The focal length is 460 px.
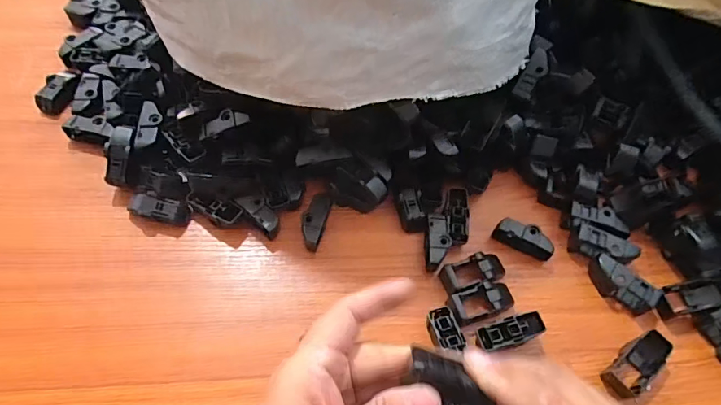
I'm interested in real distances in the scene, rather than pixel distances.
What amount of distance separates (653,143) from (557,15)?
146 millimetres

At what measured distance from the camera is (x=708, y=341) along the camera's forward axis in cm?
34.5

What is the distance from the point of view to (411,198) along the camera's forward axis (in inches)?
14.32

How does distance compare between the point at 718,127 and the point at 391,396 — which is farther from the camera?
the point at 718,127

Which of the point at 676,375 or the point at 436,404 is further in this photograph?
the point at 676,375

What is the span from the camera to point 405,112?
0.329m

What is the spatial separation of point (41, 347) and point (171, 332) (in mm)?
84

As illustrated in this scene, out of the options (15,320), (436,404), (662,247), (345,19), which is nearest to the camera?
(436,404)

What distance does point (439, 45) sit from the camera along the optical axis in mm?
301

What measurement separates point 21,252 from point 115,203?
73 mm

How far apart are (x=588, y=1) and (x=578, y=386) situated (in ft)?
1.195

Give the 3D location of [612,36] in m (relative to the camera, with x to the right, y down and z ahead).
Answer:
(0.237, -0.156, 0.428)

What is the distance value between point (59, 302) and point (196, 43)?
206 millimetres

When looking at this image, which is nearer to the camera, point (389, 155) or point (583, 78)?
point (389, 155)

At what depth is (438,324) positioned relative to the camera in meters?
0.316

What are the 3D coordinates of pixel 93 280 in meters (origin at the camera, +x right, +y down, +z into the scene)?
(-0.194, 0.057, 0.332)

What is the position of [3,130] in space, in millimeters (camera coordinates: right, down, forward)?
(-311, -63, 397)

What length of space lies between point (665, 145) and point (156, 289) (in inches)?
17.80

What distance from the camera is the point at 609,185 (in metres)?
0.408

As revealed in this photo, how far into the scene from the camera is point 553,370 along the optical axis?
0.218m

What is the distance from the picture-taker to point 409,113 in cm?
33.0

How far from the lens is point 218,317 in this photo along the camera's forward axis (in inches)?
12.82

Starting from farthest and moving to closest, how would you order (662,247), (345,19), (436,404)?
(662,247) > (345,19) > (436,404)
